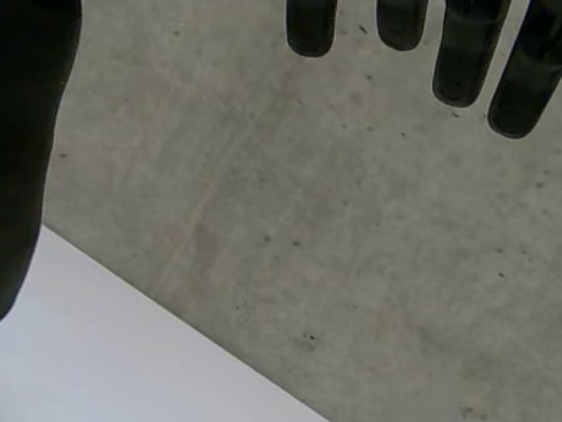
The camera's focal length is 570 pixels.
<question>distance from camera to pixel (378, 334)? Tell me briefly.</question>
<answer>Pixel (378, 334) sits about 0.670 m away.</answer>
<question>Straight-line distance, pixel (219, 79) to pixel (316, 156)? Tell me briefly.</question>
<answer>Approximately 0.158 m.</answer>
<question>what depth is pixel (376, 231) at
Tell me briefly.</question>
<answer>0.670 m from the camera.</answer>
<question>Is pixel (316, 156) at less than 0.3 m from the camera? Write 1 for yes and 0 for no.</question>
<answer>0</answer>
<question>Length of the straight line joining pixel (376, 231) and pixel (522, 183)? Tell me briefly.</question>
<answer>~0.169 m</answer>
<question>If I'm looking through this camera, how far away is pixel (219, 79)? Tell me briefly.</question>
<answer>Somewhere near 0.725 m.</answer>
